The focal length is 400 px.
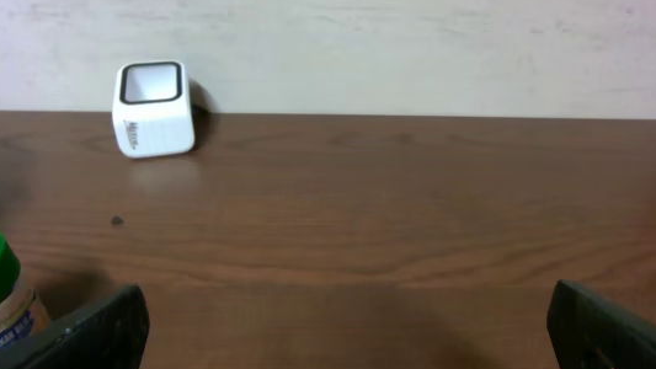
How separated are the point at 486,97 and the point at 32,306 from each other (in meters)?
0.571

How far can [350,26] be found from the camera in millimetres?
536

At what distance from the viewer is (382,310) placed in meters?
0.297

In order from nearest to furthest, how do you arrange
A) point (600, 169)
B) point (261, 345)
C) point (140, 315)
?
point (140, 315)
point (261, 345)
point (600, 169)

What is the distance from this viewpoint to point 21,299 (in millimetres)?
232

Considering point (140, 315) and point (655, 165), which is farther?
point (655, 165)

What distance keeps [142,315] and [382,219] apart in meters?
0.312

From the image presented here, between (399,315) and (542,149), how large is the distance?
34.6 cm

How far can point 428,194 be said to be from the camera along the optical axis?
42.4 centimetres

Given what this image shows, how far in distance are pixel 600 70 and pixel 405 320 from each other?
50.1 cm

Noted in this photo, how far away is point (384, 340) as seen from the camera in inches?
10.86

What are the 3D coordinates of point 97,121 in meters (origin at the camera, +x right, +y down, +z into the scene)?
(-0.337, -0.093, 0.593)

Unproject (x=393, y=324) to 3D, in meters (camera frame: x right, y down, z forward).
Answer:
(0.047, 0.100, 0.286)

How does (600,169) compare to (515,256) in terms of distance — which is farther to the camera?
(600,169)

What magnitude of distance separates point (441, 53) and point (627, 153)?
0.275 metres

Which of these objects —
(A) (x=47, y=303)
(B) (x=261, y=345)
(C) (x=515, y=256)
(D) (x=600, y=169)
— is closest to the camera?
(B) (x=261, y=345)

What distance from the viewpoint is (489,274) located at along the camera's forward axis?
326 mm

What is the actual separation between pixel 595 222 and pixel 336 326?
281mm

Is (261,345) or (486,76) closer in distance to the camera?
(261,345)

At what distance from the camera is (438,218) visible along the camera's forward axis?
1.282ft

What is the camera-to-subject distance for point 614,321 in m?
0.072

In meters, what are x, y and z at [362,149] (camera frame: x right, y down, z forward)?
(0.045, -0.045, 0.513)

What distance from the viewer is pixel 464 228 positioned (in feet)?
1.238
